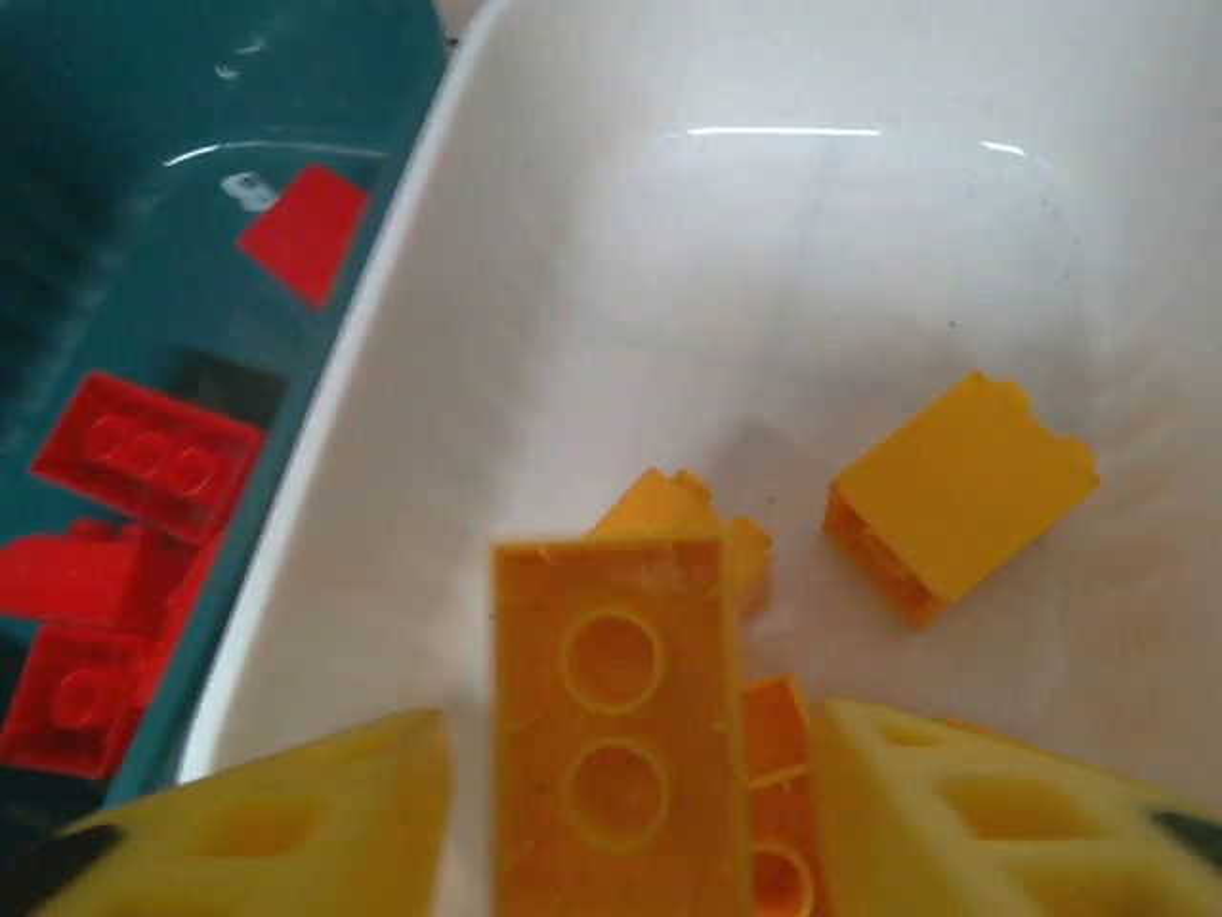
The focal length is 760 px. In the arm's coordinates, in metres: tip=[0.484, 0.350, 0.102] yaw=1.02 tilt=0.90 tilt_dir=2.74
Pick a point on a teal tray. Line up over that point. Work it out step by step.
Teal tray: at (212, 230)
Spot straight below the gripper: (639, 749)
Gap right in the picture ≈ -0.150 m
Gap up in the picture ≈ 0.171 m
Picture right, in the arm's axes = (cos(yaw), sin(yaw)) = (cos(1.02), sin(1.02)) = (0.523, 0.852)
Picture up, in the arm's axes = (-sin(yaw), cos(yaw)) = (-0.852, 0.523)
Move = gap right * picture right + gap up * picture up = -0.150 * (0.523, 0.852) + 0.171 * (-0.852, 0.523) = (-0.224, -0.038) m
New position = tip + move = (0.484, 0.350) + (-0.224, -0.038) = (0.260, 0.312) m
Length of the move = sqrt((-0.224)^2 + (-0.038)^2) = 0.227 m
Lined up already (within 0.02 m)? 0.227 >= 0.02, so no
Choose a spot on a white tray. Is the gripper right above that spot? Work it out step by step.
White tray: at (802, 251)
Spot straight below the gripper: (639, 749)
Gap right in the picture ≈ 0.038 m
Gap up in the picture ≈ 0.129 m
Picture right, in the arm's axes = (cos(yaw), sin(yaw)) = (cos(1.02), sin(1.02)) = (0.523, 0.852)
Picture up, in the arm's axes = (-sin(yaw), cos(yaw)) = (-0.852, 0.523)
Move = gap right * picture right + gap up * picture up = 0.038 * (0.523, 0.852) + 0.129 * (-0.852, 0.523) = (-0.090, 0.100) m
New position = tip + move = (0.484, 0.350) + (-0.090, 0.100) = (0.394, 0.450) m
Length of the move = sqrt((-0.090)^2 + 0.100^2) = 0.135 m
Lined up (within 0.02 m)? 0.135 >= 0.02, so no
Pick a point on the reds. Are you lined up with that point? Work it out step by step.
Reds: at (144, 461)
Spot straight below the gripper: (639, 749)
Gap right in the picture ≈ -0.136 m
Gap up in the picture ≈ 0.077 m
Picture right, in the arm's axes = (cos(yaw), sin(yaw)) = (cos(1.02), sin(1.02)) = (0.523, 0.852)
Picture up, in the arm's axes = (-sin(yaw), cos(yaw)) = (-0.852, 0.523)
Move = gap right * picture right + gap up * picture up = -0.136 * (0.523, 0.852) + 0.077 * (-0.852, 0.523) = (-0.137, -0.076) m
New position = tip + move = (0.484, 0.350) + (-0.137, -0.076) = (0.347, 0.274) m
Length of the move = sqrt((-0.137)^2 + (-0.076)^2) = 0.157 m
Lined up (within 0.02 m)? 0.157 >= 0.02, so no
